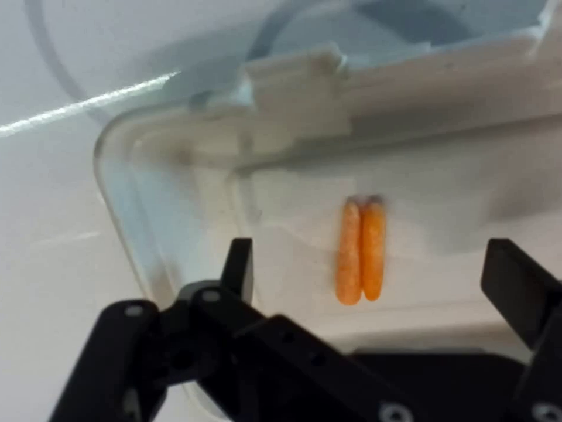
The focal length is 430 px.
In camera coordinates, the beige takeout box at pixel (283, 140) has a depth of 16.4 cm.
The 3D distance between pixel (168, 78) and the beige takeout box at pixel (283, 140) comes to 4.8 cm.
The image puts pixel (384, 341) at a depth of 20.8 cm.
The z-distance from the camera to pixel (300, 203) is 17.7 cm.
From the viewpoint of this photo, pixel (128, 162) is 17.7 cm away.
